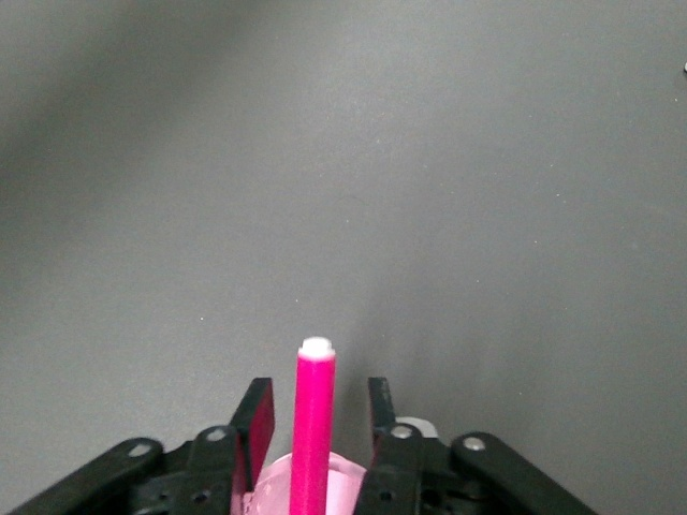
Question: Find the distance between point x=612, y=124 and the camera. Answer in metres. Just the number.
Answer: 0.374

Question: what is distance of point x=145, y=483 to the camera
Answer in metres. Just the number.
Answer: 0.104

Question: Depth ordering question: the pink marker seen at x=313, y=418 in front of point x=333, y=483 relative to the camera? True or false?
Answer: True

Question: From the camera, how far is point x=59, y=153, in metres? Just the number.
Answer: 0.321

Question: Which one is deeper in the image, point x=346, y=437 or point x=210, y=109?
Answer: point x=210, y=109

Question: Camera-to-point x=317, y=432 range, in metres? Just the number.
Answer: 0.149

